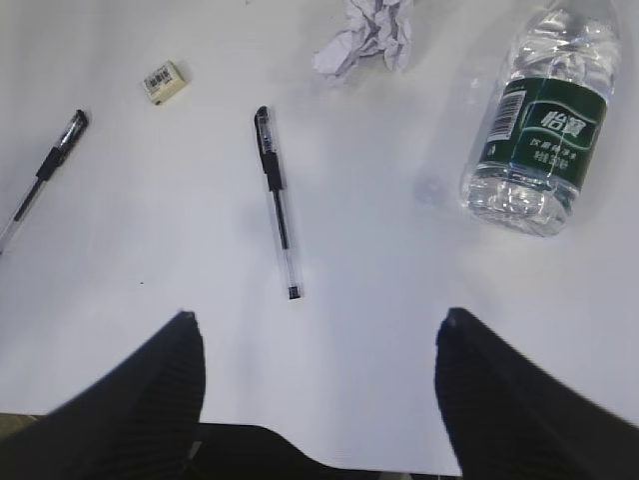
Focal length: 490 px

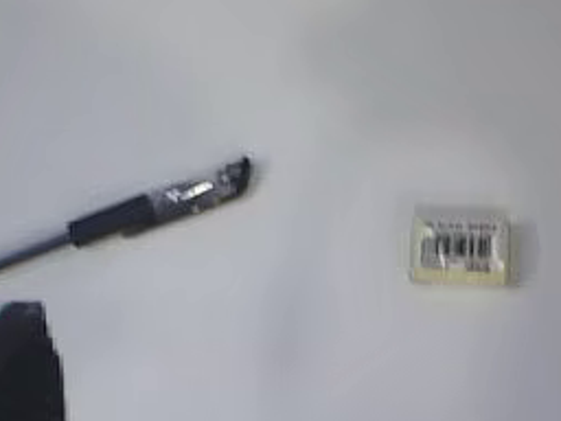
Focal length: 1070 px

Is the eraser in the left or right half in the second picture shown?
Right.

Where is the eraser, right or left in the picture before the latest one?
Left.

